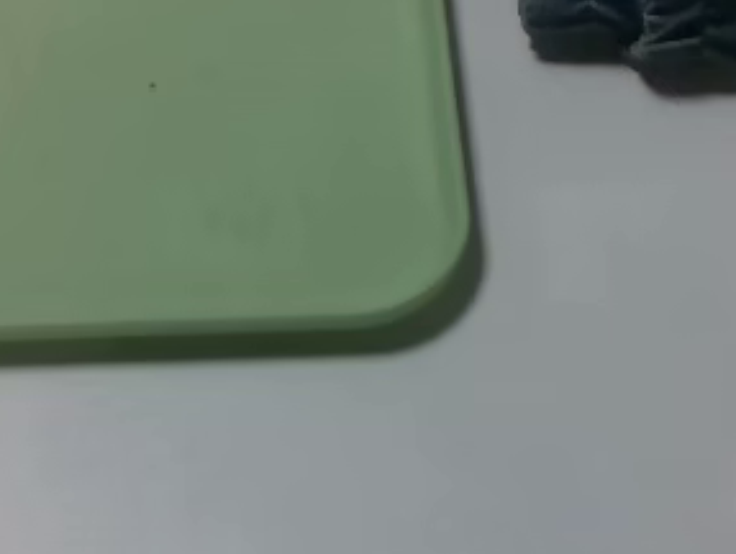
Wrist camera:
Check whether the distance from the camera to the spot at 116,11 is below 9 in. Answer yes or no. No
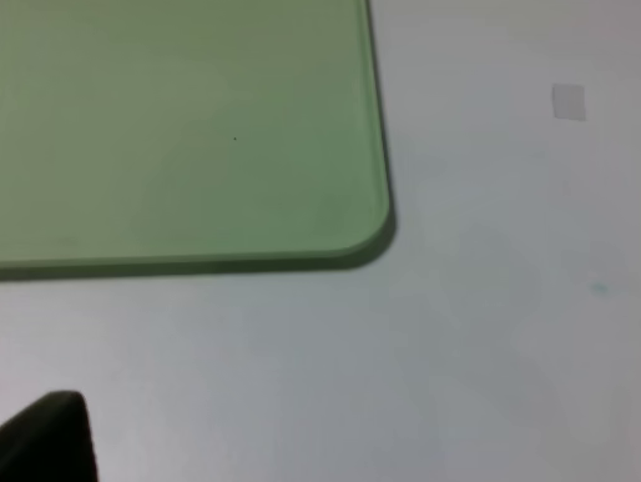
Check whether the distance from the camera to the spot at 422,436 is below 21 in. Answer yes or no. Yes
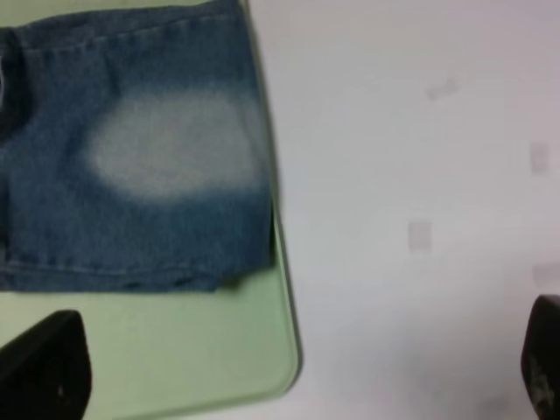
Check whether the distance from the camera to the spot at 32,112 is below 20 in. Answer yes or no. Yes
